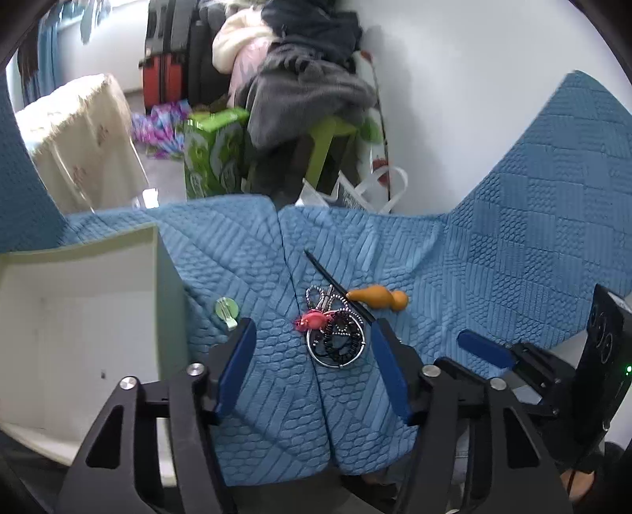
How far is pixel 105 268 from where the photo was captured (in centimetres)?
16.3

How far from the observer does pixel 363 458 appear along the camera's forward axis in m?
0.19

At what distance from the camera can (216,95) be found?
100.1 centimetres

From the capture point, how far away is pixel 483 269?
0.38m

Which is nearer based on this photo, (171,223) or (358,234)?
(171,223)

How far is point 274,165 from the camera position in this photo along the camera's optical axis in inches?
31.19

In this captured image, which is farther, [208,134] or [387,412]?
[208,134]

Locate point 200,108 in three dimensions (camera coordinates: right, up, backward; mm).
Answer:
(-334, 451, -560)

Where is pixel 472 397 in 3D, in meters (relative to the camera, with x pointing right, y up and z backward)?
(0.057, -0.048, -0.062)

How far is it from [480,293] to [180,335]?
1.553 ft

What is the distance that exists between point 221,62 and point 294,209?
94.8cm

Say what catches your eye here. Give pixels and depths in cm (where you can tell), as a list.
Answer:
- green clip [227,311]: 23.3 cm
- box [79,316]
- jewelry [333,336]: 26.0 cm

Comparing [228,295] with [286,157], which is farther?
[286,157]

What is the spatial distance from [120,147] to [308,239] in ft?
1.98

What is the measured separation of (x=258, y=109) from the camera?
0.56m

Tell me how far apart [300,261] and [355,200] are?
38.6 centimetres

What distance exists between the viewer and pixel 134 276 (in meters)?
0.19

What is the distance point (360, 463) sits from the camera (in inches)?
7.25
